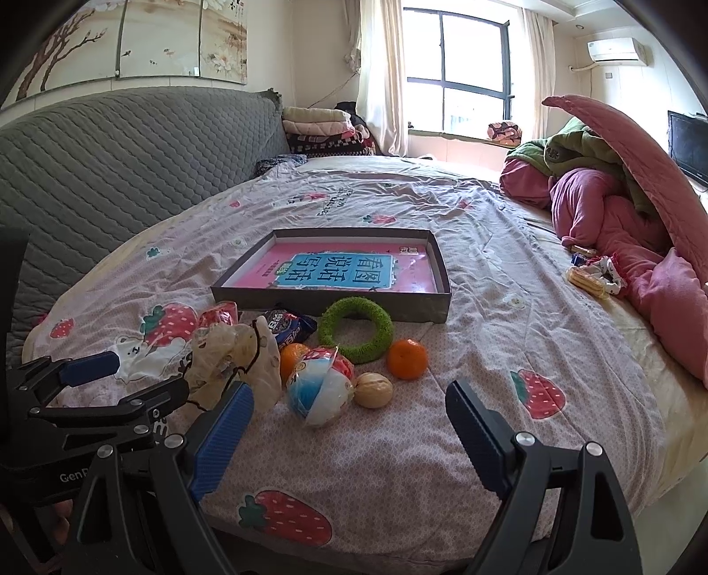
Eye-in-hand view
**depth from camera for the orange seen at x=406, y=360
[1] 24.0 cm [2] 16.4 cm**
[1] 24.0 cm

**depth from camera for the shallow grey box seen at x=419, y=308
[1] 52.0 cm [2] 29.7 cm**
[2] 29.7 cm

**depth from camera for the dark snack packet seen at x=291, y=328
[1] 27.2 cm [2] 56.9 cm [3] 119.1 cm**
[1] 27.2 cm

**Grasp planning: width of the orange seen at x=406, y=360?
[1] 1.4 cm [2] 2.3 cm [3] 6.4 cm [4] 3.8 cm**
[4] 3.8 cm

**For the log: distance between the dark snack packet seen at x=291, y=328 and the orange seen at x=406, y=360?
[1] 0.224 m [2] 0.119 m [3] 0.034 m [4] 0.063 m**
[2] 0.119 m

